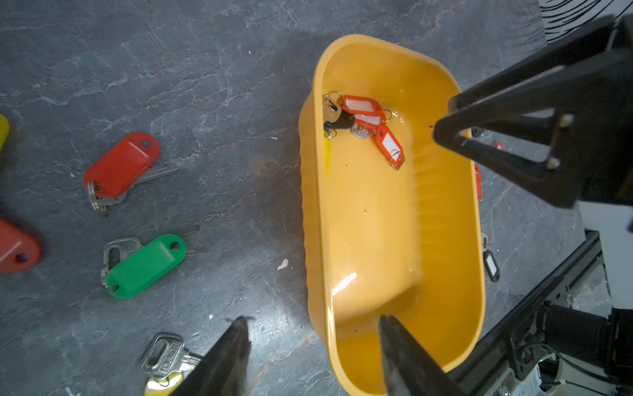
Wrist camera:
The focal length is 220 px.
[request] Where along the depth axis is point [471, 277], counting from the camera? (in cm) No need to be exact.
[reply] 21 cm
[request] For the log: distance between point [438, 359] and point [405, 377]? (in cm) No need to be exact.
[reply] 15 cm
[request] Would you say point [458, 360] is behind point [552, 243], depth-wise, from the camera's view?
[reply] No
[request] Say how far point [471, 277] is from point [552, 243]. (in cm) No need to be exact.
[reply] 34 cm
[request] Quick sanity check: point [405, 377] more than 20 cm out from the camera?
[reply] No
